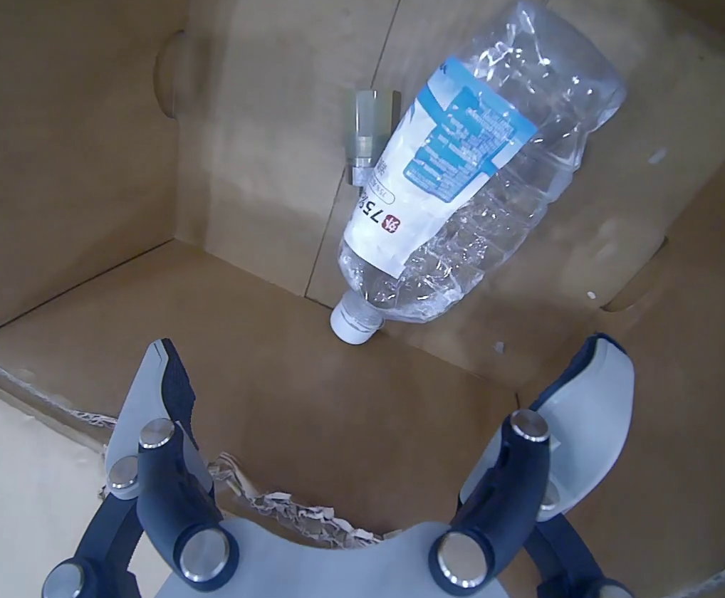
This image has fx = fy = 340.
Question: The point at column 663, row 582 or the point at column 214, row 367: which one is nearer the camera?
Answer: The point at column 663, row 582

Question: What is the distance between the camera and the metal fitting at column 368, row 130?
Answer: 19.2 cm

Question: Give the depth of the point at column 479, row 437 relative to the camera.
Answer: 22.6 cm

